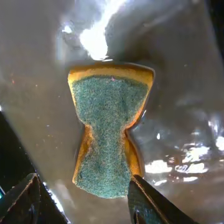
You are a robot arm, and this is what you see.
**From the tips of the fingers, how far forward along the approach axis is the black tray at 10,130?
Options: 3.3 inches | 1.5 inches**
3.3 inches

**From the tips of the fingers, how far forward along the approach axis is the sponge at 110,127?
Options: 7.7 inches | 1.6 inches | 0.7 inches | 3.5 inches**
1.6 inches

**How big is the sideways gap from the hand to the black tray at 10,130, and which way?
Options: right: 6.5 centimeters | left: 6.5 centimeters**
left: 6.5 centimeters

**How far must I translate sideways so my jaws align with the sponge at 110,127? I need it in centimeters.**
right: 1.8 centimeters

